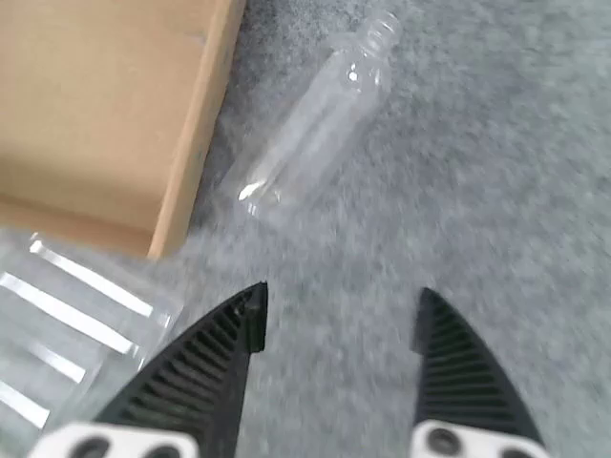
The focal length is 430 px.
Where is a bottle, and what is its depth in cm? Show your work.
Position in the image: (298, 159)
Endpoints: (251, 214), (397, 20)
Span in the image = √((397 - 251)² + (214 - 20)²) = 243 px
Real span ≈ 13.5 cm
Distance from the camera = focal length × real span / span in the image = 430 × 13.5 / 243 = 23.9 cm
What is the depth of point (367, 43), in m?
0.238
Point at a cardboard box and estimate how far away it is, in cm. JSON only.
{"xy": [113, 83], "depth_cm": 23.1}
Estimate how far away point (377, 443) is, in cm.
25.4
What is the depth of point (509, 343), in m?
0.258
